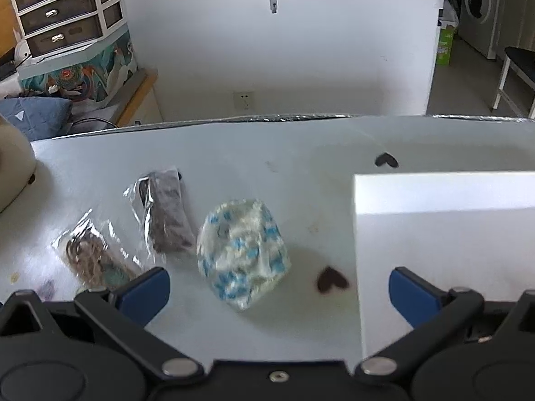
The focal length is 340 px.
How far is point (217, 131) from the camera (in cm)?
45.9
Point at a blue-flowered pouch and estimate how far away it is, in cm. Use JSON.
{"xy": [241, 250], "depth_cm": 26.2}
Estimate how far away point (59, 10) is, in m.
0.82
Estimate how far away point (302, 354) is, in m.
0.24
